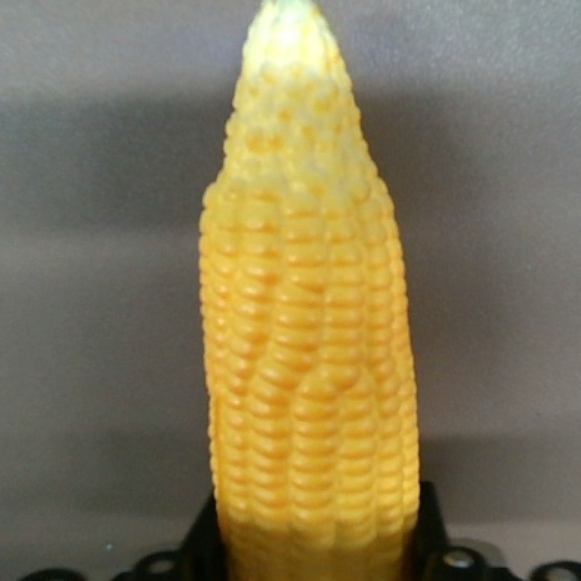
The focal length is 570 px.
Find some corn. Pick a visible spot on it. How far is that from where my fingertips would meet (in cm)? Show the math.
Where the fingertips would meet: at (325, 509), depth ≈ 16.4 cm
Corn: at (305, 306), depth ≈ 10.7 cm
Forward = object depth - fingertip depth = 10.7 - 16.4 = -5.7 cm
Right of the fingertips ≈ 0.0 cm
Down from the fingertips ≈ -5.9 cm
Total distance = √(forward² + right² + down²) = √((-5.7)² + 0.0² + (-5.9)²) = 8.2 cm
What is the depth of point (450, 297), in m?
0.138
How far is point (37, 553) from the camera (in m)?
0.175
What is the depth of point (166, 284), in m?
0.141
